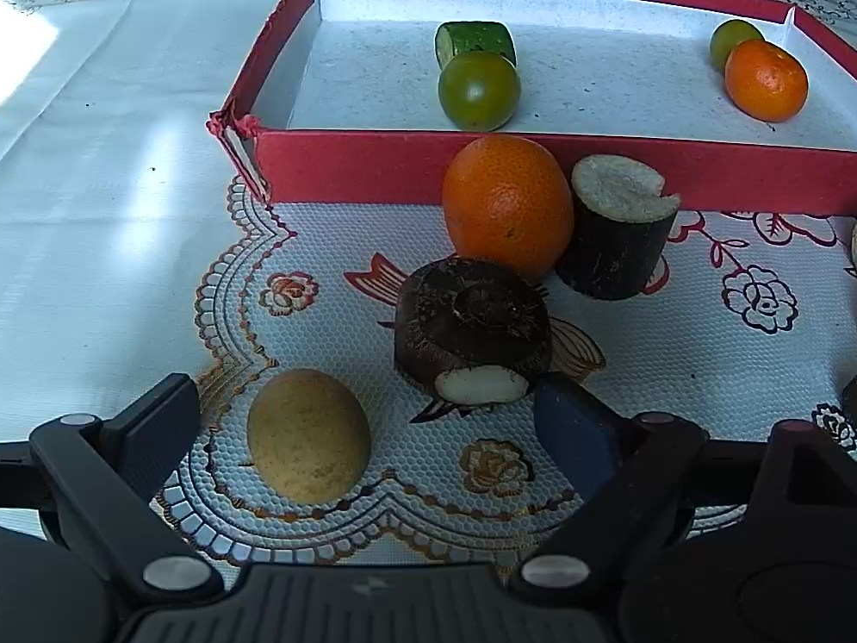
(1) the tan fruit, width
Solution: 2.7 cm
(2) What's the camera's distance to the dark round root?
Solution: 15.6 cm
(3) How much distance separates the camera from the red tray?
Solution: 20.5 cm
(4) Work out whether the small orange or the tan fruit is the more distant one.
Solution: the small orange
